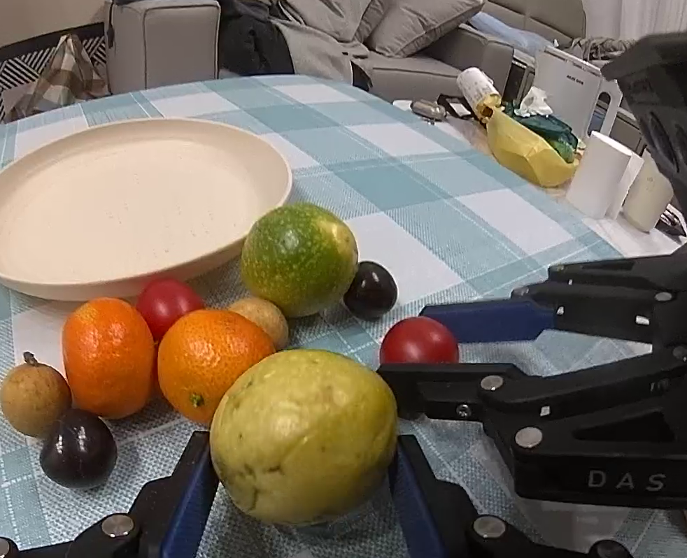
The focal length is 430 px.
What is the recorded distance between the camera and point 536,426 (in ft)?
0.317

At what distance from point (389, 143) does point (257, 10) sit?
885 mm

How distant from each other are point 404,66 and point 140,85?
0.840 m

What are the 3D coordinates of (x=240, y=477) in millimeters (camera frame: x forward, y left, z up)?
(92, 24, -47)

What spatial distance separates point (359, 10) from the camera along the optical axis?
1.226 meters

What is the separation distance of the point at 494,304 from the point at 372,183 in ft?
0.548

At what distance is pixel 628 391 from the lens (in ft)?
0.320

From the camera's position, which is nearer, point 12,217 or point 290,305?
point 290,305

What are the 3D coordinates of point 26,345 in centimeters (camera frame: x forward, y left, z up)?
(15.1, 13.9, -2.6)

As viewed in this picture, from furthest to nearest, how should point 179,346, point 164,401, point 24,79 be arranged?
point 24,79
point 164,401
point 179,346

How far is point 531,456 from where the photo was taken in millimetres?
88

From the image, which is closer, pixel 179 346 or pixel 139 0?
pixel 179 346

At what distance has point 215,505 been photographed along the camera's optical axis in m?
0.120

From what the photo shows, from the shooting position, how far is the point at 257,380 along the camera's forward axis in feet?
0.337

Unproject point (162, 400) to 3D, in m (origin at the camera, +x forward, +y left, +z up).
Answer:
(0.146, 0.068, -0.045)

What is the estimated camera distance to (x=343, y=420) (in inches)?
3.80

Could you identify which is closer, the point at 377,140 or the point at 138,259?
the point at 138,259

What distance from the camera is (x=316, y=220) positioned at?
16.5 cm

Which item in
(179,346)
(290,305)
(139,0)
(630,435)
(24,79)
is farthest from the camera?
(24,79)

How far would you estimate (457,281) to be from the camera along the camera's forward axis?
0.238 m

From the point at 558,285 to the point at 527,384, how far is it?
0.238 feet

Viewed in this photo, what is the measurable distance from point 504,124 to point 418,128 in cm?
28.0
